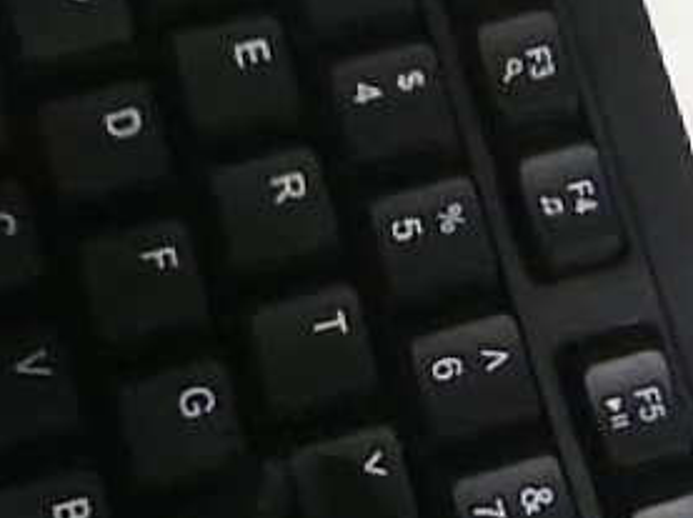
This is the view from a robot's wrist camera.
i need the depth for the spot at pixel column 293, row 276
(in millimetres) 160 mm.
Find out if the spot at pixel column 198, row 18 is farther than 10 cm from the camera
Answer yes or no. Yes.
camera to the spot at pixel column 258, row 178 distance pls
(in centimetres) 16.0 cm.
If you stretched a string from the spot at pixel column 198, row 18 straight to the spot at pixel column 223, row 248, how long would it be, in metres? 0.032 m.
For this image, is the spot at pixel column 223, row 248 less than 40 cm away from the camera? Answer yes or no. Yes.
